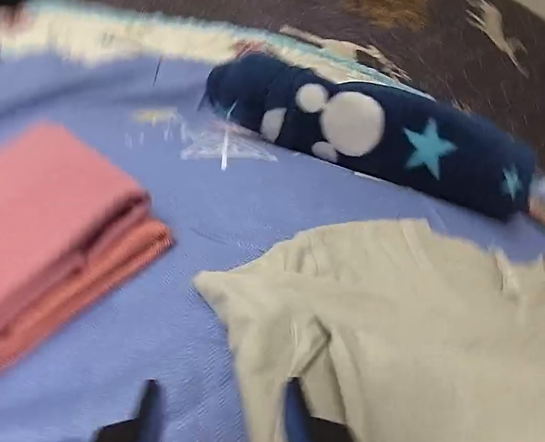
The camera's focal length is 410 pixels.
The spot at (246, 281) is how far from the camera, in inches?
9
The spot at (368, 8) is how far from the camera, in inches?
38
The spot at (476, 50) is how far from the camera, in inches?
40
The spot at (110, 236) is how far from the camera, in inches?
9
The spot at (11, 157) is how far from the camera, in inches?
13
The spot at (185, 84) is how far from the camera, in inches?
23
